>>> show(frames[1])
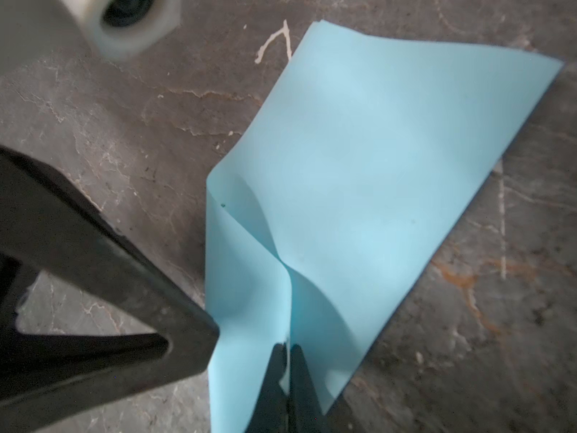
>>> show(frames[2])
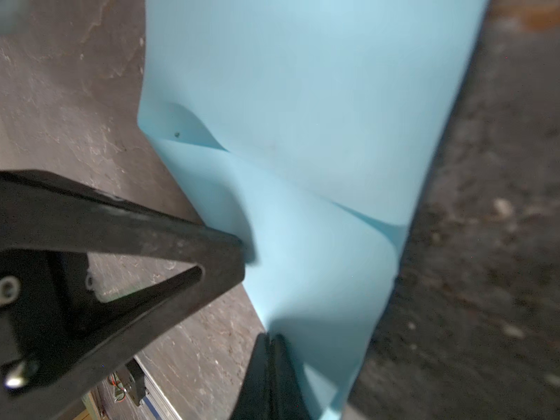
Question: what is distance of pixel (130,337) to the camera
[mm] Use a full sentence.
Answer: The picture puts pixel (130,337) at a depth of 70 millimeters.

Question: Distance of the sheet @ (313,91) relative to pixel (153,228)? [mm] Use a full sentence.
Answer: From pixel (153,228) to the sheet @ (313,91) it is 57 millimeters.

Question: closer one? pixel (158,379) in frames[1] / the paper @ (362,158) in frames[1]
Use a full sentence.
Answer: Between pixel (158,379) in frames[1] and the paper @ (362,158) in frames[1], the lens is nearest to pixel (158,379) in frames[1].

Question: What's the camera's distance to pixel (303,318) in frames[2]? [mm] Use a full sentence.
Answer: From the lens, pixel (303,318) in frames[2] is about 82 millimeters away.

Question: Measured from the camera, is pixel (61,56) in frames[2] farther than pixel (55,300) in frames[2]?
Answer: yes

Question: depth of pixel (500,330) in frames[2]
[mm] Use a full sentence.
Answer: The picture puts pixel (500,330) in frames[2] at a depth of 52 millimeters.

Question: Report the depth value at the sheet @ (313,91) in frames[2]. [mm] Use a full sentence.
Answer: The distance between the camera and the sheet @ (313,91) in frames[2] comes out to 58 millimeters.

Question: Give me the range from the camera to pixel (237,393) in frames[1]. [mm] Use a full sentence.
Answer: Pixel (237,393) in frames[1] sits 102 millimeters from the camera.

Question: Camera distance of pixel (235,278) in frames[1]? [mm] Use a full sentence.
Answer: The camera sees pixel (235,278) in frames[1] at a depth of 110 millimeters.

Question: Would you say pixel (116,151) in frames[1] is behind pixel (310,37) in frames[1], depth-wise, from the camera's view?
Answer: yes

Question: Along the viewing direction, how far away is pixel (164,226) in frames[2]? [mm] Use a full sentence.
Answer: Looking through the camera, pixel (164,226) in frames[2] is about 71 millimeters away.

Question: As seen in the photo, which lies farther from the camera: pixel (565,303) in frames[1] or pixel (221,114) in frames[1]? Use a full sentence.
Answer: Ranking pixel (565,303) in frames[1] and pixel (221,114) in frames[1] by depth, the farther comes out as pixel (221,114) in frames[1].

